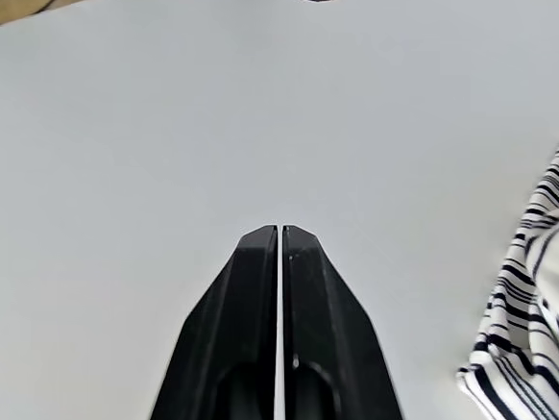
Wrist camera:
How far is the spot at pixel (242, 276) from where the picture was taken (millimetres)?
66 millimetres
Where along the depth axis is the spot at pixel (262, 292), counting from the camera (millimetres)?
63 millimetres
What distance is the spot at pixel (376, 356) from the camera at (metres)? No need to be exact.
0.05 metres
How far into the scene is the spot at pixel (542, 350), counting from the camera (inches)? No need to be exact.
5 inches
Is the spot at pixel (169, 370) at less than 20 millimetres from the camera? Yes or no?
no
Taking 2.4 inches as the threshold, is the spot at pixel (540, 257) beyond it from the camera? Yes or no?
yes
